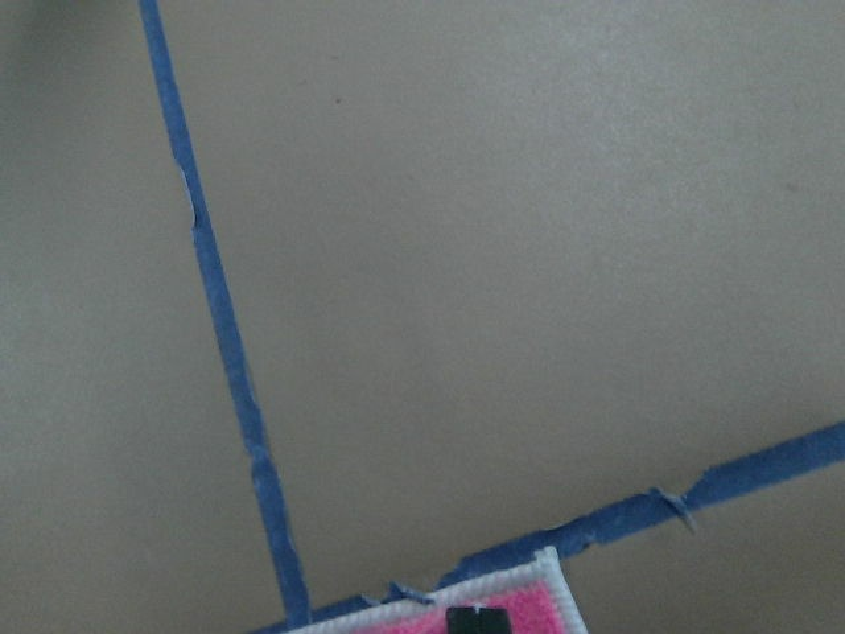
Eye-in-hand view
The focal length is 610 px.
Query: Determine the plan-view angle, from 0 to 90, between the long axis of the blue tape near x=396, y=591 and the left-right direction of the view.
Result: 0°.
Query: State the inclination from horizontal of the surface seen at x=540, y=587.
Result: 4°.
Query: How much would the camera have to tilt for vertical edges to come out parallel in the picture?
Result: 68°.
